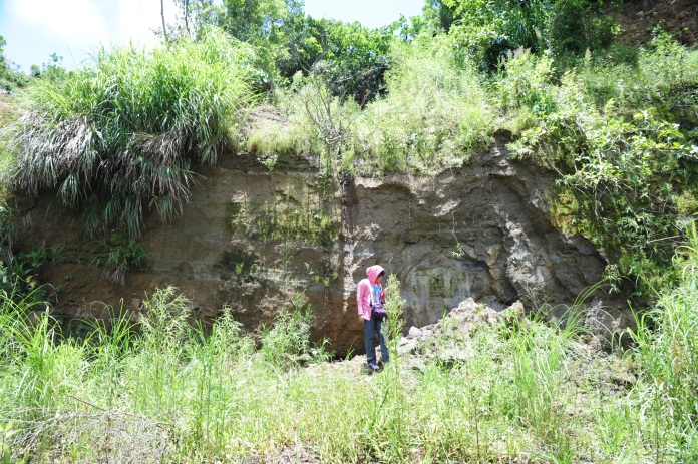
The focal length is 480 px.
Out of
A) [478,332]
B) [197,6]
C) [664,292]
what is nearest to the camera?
[478,332]

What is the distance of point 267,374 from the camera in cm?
418

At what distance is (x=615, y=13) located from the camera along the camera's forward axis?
10.1 m

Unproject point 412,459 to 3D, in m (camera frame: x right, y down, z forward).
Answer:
(0.40, 1.42, 3.01)

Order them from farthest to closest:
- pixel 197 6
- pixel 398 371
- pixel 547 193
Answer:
pixel 197 6
pixel 547 193
pixel 398 371

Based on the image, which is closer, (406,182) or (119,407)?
(119,407)

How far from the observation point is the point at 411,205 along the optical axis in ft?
22.6

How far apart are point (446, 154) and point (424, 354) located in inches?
136

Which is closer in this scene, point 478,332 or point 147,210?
point 478,332

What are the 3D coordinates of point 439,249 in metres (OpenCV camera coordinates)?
(1.27, 0.24, 6.70)

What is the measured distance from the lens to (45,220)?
698 centimetres

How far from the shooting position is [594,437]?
3.12 meters

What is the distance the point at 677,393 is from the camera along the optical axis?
312 cm

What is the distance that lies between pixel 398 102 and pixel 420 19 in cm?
882

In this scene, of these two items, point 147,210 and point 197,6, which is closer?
point 147,210

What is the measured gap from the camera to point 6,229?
6766 millimetres

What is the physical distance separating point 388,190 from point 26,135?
5231mm

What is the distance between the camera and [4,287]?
20.7 ft

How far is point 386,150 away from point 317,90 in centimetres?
195

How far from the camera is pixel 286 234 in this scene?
691 centimetres

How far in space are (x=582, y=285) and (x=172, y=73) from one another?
6.36m

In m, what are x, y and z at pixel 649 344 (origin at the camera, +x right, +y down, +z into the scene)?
(2.41, 0.90, 3.86)

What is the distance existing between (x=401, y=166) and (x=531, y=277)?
236 centimetres
